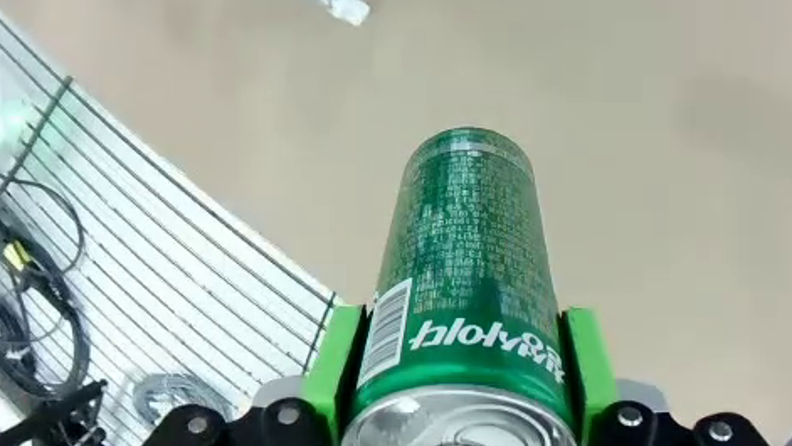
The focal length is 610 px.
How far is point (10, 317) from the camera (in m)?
0.75
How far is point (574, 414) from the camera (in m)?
0.11
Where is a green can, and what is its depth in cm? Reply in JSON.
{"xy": [459, 435], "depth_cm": 10.7}
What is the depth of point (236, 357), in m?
0.69
